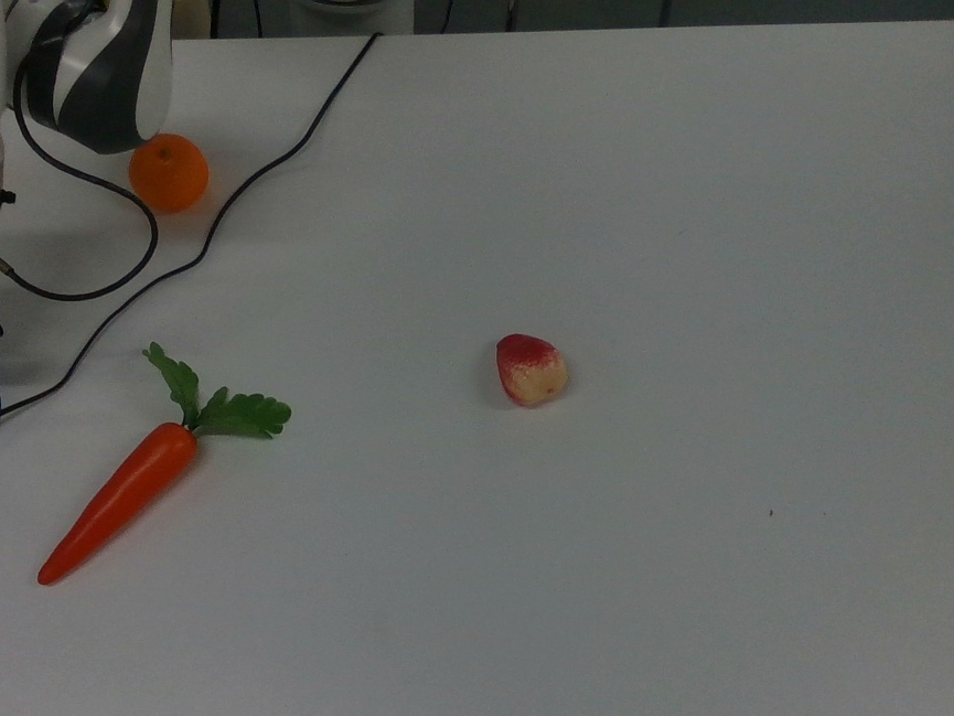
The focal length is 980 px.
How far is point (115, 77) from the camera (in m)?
0.715
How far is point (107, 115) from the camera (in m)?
0.729
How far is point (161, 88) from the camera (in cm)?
75.0
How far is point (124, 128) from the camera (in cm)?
74.2
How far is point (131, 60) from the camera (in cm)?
72.0
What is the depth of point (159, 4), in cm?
72.8
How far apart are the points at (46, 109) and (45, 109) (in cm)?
0.1
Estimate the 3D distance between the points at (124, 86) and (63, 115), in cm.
5.4
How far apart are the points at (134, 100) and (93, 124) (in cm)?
3.5
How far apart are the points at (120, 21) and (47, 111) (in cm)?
8.8
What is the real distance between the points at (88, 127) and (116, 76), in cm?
4.7
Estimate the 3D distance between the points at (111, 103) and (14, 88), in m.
0.076
